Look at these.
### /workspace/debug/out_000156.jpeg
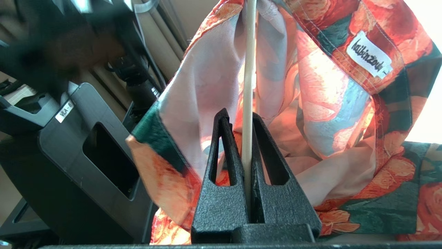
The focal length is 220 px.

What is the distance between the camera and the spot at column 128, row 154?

~16.3 inches.

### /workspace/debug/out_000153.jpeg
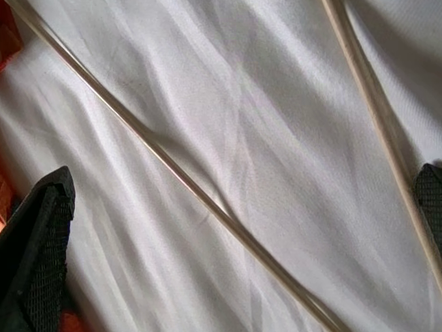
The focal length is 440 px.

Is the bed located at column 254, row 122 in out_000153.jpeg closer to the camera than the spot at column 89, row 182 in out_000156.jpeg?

Yes.

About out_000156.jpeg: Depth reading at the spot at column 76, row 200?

~12.2 inches.

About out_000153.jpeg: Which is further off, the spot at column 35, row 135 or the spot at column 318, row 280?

The spot at column 35, row 135.

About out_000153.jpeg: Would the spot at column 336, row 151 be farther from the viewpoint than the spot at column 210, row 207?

No.

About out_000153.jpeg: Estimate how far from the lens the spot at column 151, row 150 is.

~8.2 inches.

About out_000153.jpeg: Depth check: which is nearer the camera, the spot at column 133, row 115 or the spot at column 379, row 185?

The spot at column 379, row 185.

